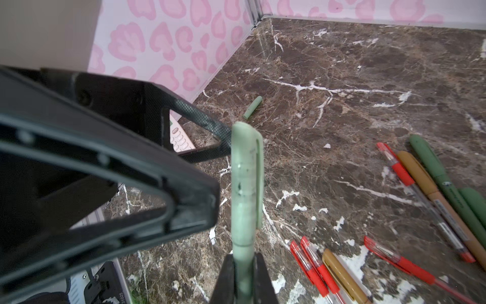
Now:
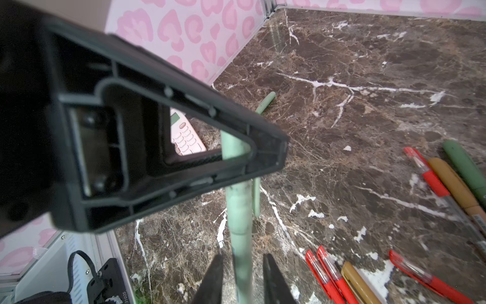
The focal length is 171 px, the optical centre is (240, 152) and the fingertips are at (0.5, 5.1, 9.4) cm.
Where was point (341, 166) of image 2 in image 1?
[322, 162]
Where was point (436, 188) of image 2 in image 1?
[404, 178]
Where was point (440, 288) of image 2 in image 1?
[408, 267]
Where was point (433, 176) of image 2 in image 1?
[401, 167]
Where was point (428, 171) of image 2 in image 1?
[397, 164]
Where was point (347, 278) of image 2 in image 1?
[327, 264]
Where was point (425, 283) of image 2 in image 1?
[394, 263]
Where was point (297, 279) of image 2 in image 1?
[283, 269]
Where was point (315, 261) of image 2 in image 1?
[299, 250]
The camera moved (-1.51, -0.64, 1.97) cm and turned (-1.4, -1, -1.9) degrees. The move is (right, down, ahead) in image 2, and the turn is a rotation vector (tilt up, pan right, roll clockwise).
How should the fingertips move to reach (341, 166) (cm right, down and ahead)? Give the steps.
In image 1: (322, 162)
Lens distortion: small
With the camera's turn undone = (322, 162) rotated by (1.4, 1, 1.9) degrees = (325, 161)
Disparity in x = 325 − 341 = -16 px
Pixels from centre = 325 − 240 = 85 px
Depth = (focal length × move right − pixels from centre × move ahead) / disparity = (171 × (-1.51) − 85 × 1.97) / (-16) = (-258.21 − 167.45) / (-16) = -425.66 / (-16) = 26.6 cm
Right of the camera ≈ 15.7 cm
Down from the camera ≈ 2.0 cm
Offset = (right, down, depth) − fingertips = (15.7, 2.0, 26.6) − (0.5, 5.1, 9.4) = (15.2, -3.1, 17.2) cm
Would closing now pinch that exact spot? no
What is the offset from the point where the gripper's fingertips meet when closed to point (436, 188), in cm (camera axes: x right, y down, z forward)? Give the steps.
In image 1: (404, 178)
Lens distortion: small
With the camera's turn undone = (404, 178) rotated by (1.4, 1, 1.9) degrees = (408, 180)
Disparity in x = 408 − 436 = -28 px
Pixels from centre = 408 − 240 = 168 px
Depth = (focal length × move right − pixels from centre × move ahead) / disparity = (171 × (-1.51) − 168 × 1.97) / (-28) = (-258.21 − 330.96) / (-28) = -589.17 / (-28) = 21.0 cm
Right of the camera ≈ 24.2 cm
Down from the camera ≈ 4.2 cm
Offset = (right, down, depth) − fingertips = (24.2, 4.2, 21.0) − (0.5, 5.1, 9.4) = (23.7, -0.9, 11.6) cm
Would closing now pinch that exact spot? no
